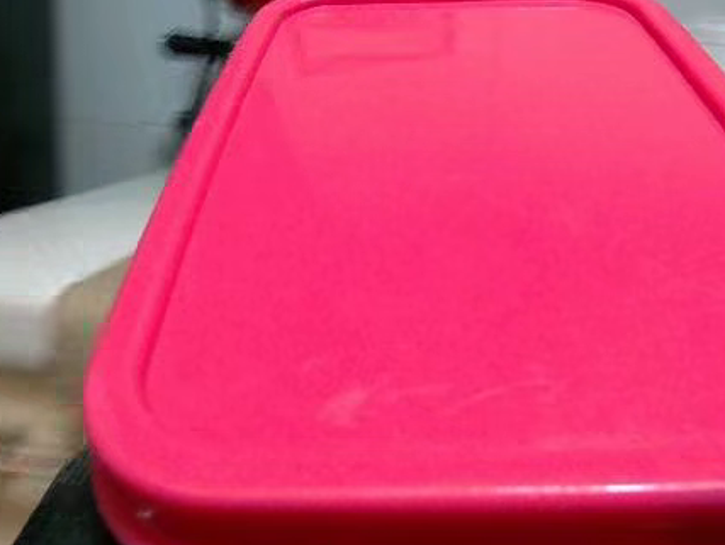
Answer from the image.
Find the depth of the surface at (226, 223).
I'd say 66 mm.

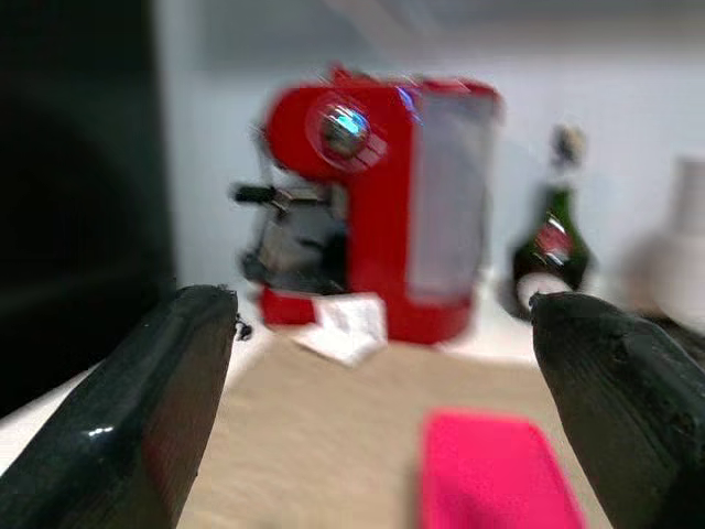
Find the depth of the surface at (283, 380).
I'd say 411 mm.

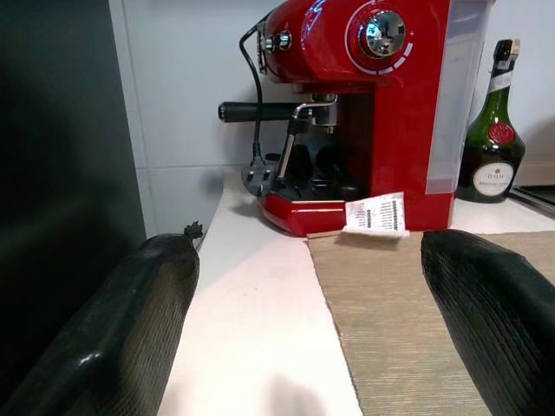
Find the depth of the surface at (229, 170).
I'd say 638 mm.

